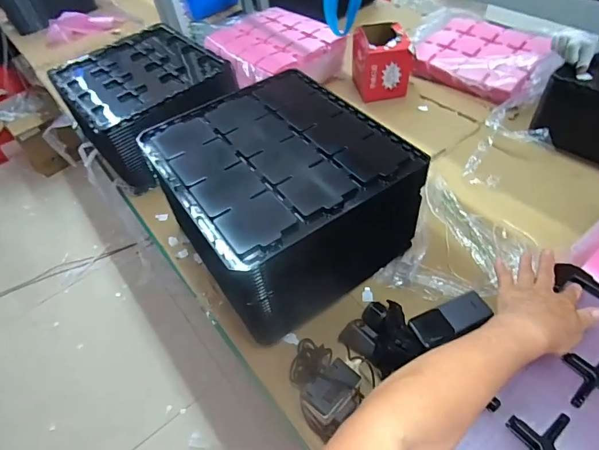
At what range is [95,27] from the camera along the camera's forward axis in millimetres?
1471

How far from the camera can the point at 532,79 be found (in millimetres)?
961

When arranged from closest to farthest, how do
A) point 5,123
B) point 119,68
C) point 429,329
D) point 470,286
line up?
point 429,329
point 470,286
point 119,68
point 5,123

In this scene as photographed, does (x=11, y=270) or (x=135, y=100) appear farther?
(x=11, y=270)

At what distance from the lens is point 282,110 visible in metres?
0.70

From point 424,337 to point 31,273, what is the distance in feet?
5.70

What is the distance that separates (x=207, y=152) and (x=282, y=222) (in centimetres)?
20.3

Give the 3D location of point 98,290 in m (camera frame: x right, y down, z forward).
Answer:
(-0.835, 0.270, 1.620)

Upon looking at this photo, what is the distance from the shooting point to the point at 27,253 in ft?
5.76

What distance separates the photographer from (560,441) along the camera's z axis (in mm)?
382

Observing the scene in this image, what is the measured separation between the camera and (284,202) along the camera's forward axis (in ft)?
1.81

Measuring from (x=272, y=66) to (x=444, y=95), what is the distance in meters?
0.47

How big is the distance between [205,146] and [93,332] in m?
1.22

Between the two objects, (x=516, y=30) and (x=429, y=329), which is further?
(x=516, y=30)

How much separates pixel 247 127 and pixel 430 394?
0.52m

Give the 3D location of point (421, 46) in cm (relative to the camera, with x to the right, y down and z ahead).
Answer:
(34.6, -50.3, 110.1)

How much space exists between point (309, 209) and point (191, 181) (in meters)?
0.19

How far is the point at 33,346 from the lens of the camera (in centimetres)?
148.3

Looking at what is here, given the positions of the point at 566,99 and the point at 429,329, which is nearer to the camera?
the point at 429,329

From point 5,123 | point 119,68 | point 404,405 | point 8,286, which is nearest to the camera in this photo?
point 404,405

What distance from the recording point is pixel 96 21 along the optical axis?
1470mm

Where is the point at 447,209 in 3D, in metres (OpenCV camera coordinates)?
(0.297, -0.031, 0.785)

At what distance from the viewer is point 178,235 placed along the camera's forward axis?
840 mm
